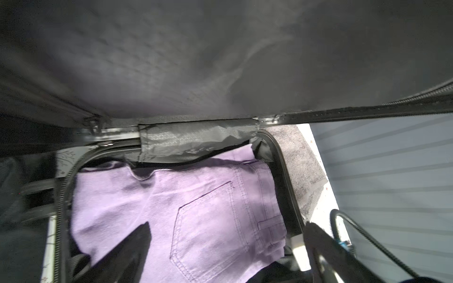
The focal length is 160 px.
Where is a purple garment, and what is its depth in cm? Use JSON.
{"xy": [208, 206], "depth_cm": 28.9}
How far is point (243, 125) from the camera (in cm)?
26.8
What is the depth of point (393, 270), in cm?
54.2
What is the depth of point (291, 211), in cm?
35.3
